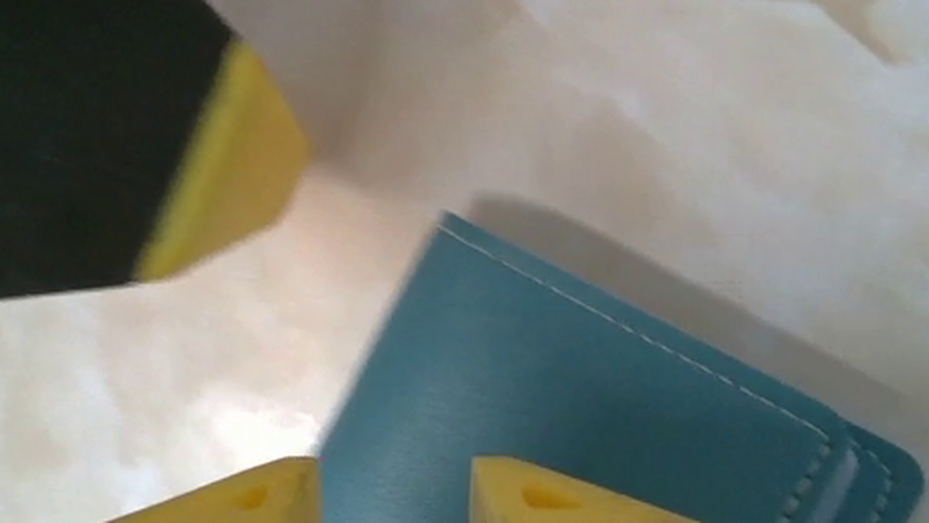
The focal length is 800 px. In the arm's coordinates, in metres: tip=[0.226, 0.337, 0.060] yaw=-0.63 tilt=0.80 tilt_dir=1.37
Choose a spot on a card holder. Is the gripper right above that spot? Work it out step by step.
Card holder: pixel (506, 357)
Where the gripper would land: (508, 466)
Offset right in the image ≈ 0.004 m
Offset up in the image ≈ 0.018 m
Image right, in the arm's axes = (cos(yaw), sin(yaw)) = (cos(-0.63), sin(-0.63)) = (0.808, -0.589)
Image up, in the arm's axes = (-sin(yaw), cos(yaw)) = (0.589, 0.808)
Move = offset right × image right + offset up × image up = 0.004 × (0.808, -0.589) + 0.018 × (0.589, 0.808) = (0.014, 0.012) m
Goal = tip + move = (0.226, 0.337) + (0.014, 0.012) = (0.240, 0.349) m
Length of the move = √(0.014² + 0.012²) = 0.018 m
Lined up (within 0.02 m)? 0.018 < 0.02, so yes
